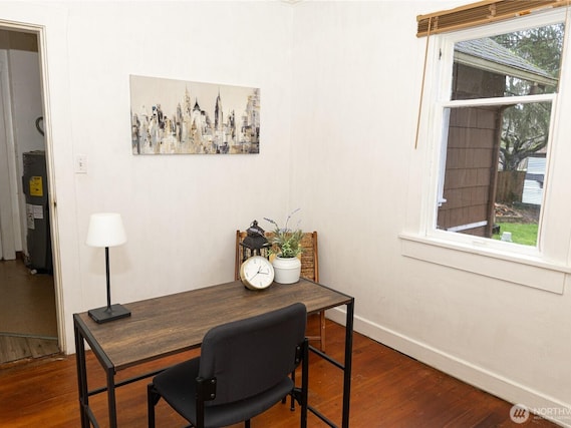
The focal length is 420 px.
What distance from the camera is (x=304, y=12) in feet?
11.7

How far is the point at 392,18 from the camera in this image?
2934 millimetres

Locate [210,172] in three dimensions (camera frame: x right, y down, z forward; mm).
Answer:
(-607, -332, 3417)

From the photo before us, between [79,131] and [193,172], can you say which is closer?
[79,131]

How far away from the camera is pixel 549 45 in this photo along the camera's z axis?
2302 mm

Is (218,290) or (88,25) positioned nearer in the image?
(218,290)

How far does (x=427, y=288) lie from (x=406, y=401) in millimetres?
759

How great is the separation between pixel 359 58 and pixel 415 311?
1.89 metres

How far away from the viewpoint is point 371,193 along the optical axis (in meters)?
3.20

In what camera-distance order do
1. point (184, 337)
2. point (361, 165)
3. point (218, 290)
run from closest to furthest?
point (184, 337)
point (218, 290)
point (361, 165)

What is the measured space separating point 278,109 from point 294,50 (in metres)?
0.53

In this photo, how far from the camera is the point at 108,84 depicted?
113 inches

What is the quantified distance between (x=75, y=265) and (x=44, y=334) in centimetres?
76

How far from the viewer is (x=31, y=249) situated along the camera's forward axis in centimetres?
475

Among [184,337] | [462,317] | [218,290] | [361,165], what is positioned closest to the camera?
[184,337]

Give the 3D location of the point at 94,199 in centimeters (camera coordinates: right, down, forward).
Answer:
(-132, -10, 292)

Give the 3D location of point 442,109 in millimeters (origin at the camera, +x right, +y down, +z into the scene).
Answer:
(1023, -682, 2787)

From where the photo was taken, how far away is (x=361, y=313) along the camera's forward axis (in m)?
3.38

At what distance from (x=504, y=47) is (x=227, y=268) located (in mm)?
2546

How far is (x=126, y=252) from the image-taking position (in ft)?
10.2

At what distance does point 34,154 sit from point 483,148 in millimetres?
4306

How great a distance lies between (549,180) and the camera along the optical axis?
2.29 m

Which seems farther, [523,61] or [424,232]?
[424,232]
